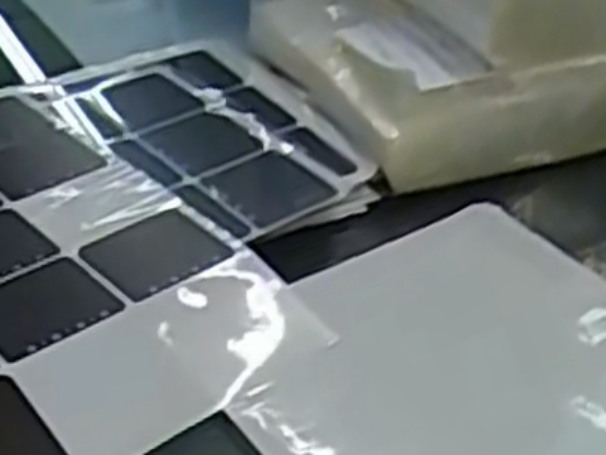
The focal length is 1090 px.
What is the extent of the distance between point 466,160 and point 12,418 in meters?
0.264

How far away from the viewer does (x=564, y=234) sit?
24.51 inches

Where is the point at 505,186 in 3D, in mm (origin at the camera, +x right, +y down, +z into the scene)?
(108, -22, 586)

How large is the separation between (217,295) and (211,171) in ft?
0.307

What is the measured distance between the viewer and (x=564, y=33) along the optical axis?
542mm

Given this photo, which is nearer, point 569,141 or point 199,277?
point 199,277

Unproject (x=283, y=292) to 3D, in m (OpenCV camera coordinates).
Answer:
(-0.009, 0.029, 0.482)

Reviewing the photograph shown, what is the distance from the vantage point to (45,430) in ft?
1.355

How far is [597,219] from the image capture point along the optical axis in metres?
0.623

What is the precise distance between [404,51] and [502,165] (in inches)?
3.16

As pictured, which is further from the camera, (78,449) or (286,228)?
(286,228)

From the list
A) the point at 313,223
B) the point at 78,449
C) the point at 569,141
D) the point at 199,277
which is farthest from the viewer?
the point at 569,141

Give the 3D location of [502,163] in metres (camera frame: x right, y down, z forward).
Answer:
(0.105, -0.033, 0.573)

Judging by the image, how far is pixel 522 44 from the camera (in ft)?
1.763

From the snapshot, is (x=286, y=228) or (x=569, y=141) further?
(x=569, y=141)

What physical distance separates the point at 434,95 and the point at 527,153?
0.247 ft

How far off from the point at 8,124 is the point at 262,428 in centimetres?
27.9

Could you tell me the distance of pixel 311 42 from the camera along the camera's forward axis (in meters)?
0.638

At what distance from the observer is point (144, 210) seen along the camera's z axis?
0.514 metres

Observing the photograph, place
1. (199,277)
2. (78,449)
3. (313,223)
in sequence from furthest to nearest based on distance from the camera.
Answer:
1. (313,223)
2. (199,277)
3. (78,449)

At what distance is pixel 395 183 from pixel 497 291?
90 mm

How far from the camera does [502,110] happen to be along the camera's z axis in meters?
0.553

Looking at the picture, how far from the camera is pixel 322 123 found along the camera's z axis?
617mm
